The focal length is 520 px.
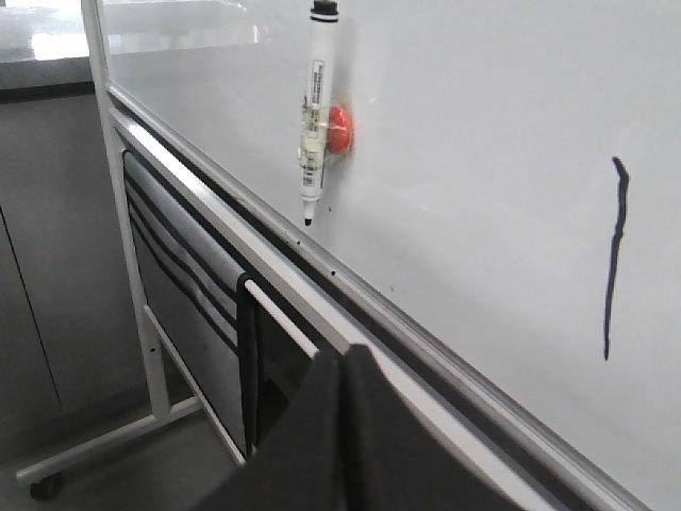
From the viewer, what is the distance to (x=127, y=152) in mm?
784

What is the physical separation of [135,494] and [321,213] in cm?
108.0

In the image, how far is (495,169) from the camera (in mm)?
235

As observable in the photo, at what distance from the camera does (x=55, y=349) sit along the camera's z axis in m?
1.10

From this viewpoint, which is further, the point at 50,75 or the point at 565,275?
the point at 50,75

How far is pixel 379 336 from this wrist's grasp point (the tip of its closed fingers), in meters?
0.23

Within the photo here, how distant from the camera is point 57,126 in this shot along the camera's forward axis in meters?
0.88

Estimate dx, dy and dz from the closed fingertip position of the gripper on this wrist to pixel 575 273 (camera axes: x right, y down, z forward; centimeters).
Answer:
(9.4, -2.0, 9.8)

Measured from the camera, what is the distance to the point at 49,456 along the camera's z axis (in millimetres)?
1189

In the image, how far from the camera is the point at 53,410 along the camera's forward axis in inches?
46.21

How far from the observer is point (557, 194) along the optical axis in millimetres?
214

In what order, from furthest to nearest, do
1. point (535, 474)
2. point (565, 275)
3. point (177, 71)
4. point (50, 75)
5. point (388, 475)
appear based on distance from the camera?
point (50, 75), point (177, 71), point (535, 474), point (565, 275), point (388, 475)

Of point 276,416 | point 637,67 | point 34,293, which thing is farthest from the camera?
point 34,293

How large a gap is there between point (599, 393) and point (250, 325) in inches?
16.17

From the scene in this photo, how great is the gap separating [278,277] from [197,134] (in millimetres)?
187

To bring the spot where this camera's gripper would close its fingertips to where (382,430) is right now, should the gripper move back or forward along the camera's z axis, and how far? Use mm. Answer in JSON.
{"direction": "back", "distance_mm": 38}

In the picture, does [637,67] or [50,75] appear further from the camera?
[50,75]

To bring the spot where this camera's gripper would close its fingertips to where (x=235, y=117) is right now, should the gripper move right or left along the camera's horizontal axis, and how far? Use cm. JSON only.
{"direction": "left", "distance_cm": 9.2}

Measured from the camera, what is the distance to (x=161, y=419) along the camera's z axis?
1.28m

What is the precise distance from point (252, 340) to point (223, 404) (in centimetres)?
18.3

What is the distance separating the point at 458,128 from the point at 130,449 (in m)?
1.28

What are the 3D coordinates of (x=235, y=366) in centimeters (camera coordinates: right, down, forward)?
(-13.0, 14.6, 62.4)

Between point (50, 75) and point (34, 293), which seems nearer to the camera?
point (50, 75)

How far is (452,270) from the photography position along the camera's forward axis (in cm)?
27.2

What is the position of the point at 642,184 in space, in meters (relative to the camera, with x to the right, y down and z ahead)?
(0.106, -0.021, 0.187)

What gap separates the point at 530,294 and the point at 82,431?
50.59 inches

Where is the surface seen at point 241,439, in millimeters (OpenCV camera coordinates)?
(-137, 258, 694)
